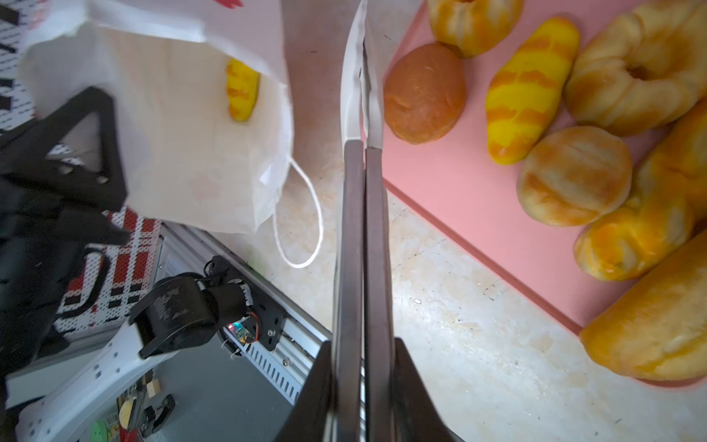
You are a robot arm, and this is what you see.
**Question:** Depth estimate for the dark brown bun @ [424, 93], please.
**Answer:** 0.253 metres

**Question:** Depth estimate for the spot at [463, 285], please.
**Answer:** 0.278 metres

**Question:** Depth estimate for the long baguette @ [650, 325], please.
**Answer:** 0.170 metres

